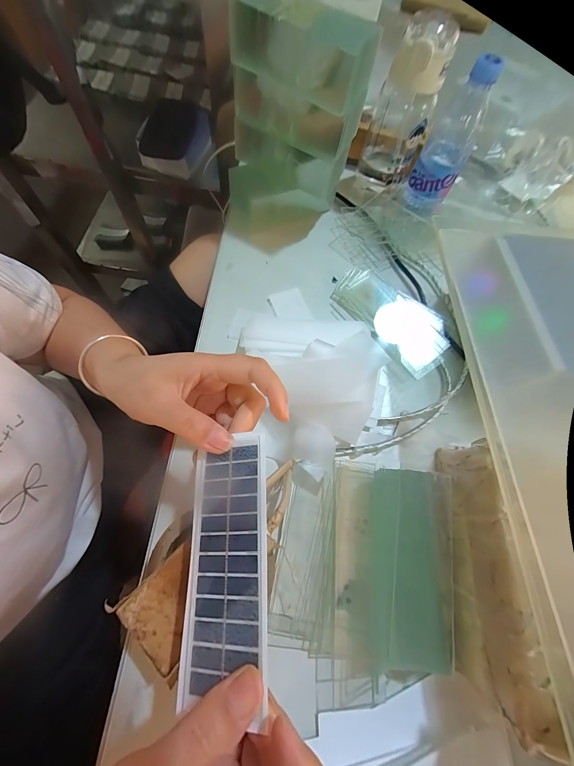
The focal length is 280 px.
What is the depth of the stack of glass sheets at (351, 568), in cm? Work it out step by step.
Edges: (355, 465), (355, 672)
True span ≈ 17.5 cm
Apparent span = 672 - 465 = 207 px
Distance = focal length * true span / apparent span = 280 * 17.5 / 207 = 23.7 cm
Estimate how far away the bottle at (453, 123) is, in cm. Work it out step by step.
Edges: (494, 54), (417, 211)
True span ≈ 22.3 cm
Apparent span = sqrt((494 - 417)^2 + (211 - 54)^2) = 175 px
Distance = focal length * true span / apparent span = 280 * 22.3 / 175 = 35.7 cm
